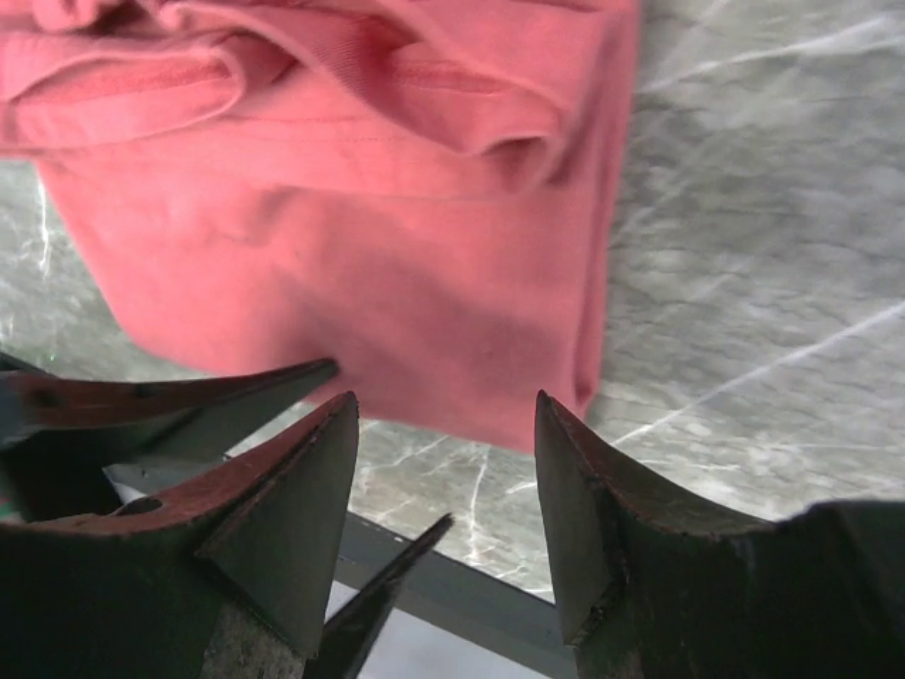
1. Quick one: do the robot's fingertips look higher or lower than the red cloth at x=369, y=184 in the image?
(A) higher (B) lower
(B) lower
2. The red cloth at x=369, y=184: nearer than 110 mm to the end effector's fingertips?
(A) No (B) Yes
(B) Yes
